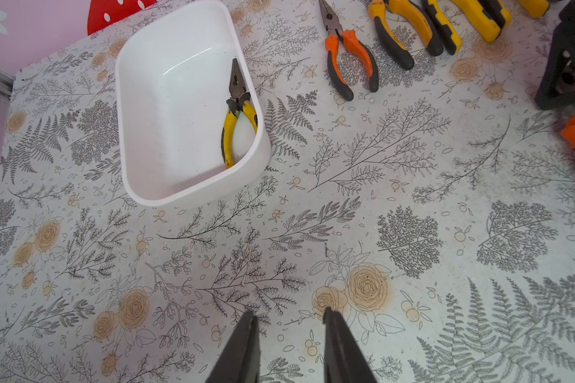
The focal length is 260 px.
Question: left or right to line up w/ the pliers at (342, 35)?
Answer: right

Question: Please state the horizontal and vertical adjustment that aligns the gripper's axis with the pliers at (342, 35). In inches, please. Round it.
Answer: right 2 and up 3

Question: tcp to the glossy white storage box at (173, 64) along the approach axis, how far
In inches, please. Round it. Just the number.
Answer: 13

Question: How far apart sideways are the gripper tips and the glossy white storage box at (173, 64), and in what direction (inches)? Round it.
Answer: left 7

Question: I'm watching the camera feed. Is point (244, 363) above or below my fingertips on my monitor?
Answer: below

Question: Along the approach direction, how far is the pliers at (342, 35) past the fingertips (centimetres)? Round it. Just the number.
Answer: 29

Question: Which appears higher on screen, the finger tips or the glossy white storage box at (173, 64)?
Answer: the glossy white storage box at (173, 64)

